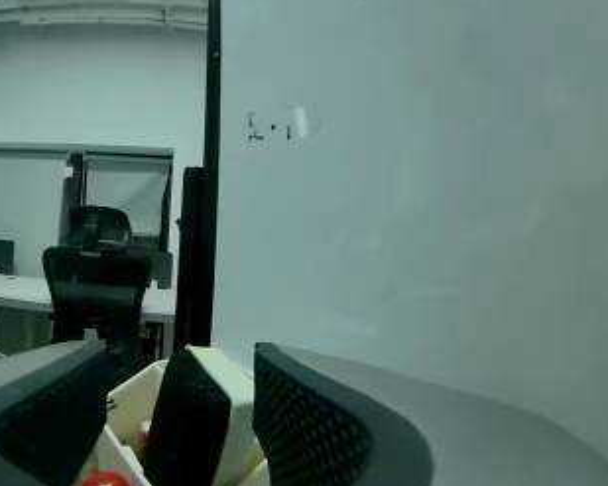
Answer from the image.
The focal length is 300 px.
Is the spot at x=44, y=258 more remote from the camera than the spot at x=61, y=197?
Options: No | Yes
No
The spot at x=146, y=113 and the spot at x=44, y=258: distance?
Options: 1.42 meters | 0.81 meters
1.42 meters
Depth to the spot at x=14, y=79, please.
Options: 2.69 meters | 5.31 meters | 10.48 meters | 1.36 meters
1.36 meters
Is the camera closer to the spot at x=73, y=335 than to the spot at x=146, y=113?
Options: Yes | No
Yes
